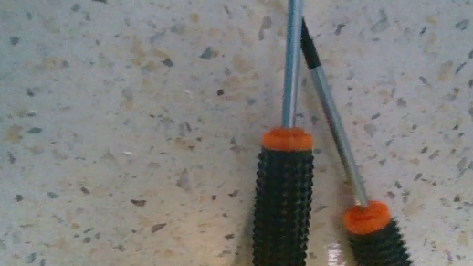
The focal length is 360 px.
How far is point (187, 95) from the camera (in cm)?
7.9
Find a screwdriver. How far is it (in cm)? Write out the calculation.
Position in the image: (284, 191)
Edges: (258, 168), (312, 173)
Apparent span = sqrt((312 - 258)**2 + (173 - 168)**2) = 54 px
Real span ~ 1.2 cm
Distance = focal length * real span / apparent span = 360 * 1.2 / 54 = 8.0 cm
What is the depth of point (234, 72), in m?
0.079
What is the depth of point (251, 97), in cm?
8.1
